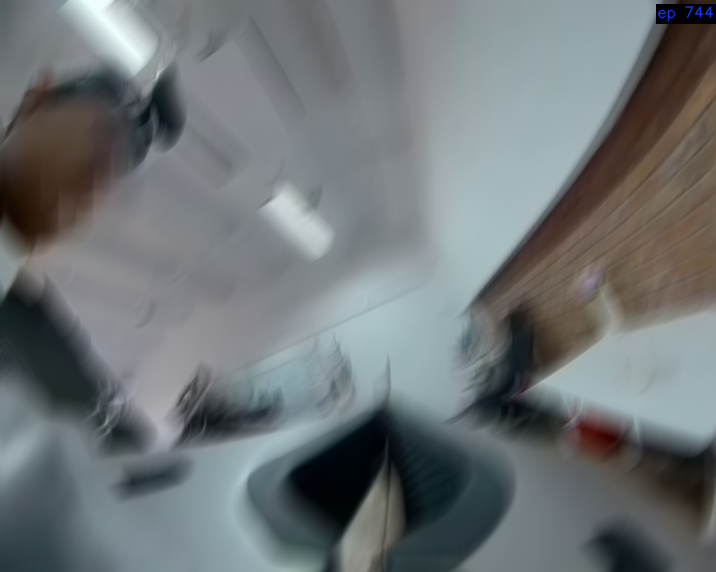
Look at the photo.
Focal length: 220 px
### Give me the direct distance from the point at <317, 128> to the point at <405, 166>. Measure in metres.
1.22

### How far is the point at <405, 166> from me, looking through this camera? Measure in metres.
2.60

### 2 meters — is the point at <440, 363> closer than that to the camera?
No.

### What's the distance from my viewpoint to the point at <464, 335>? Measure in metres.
2.56

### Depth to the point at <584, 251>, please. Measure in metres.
0.78

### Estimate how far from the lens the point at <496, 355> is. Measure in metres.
2.10

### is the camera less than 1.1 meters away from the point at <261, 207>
No.

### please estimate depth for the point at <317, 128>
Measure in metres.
1.88

